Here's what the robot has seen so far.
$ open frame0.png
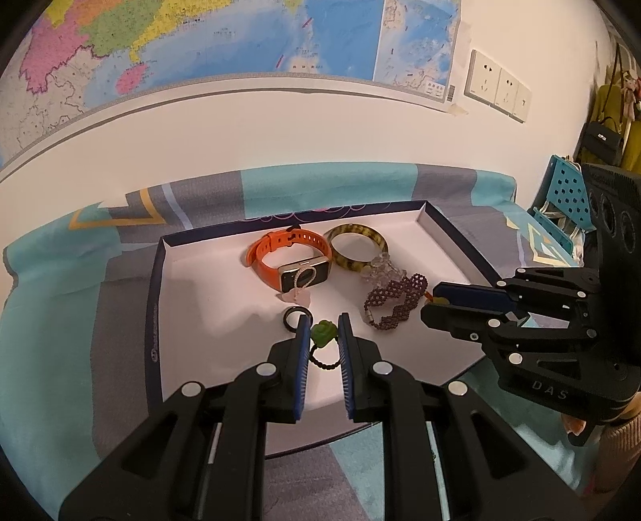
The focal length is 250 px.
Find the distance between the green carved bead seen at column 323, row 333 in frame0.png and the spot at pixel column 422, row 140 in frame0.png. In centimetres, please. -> Roughly 33.9 centimeters.
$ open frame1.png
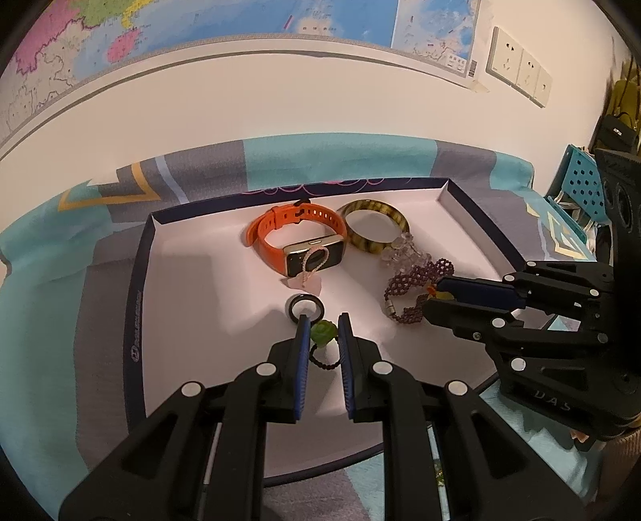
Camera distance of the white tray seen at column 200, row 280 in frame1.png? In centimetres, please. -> 15.9 centimeters.
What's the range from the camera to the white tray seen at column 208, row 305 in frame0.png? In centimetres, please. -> Its depth is about 18.1 centimeters.
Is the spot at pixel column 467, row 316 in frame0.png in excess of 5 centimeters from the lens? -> Yep.
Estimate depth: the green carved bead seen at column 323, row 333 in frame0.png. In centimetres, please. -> The depth is 12.3 centimeters.
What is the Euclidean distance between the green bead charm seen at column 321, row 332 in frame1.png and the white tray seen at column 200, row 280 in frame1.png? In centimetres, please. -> That's roughly 9.5 centimeters.
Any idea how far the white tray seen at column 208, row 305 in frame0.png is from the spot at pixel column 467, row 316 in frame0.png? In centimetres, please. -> Just about 18.4 centimeters.
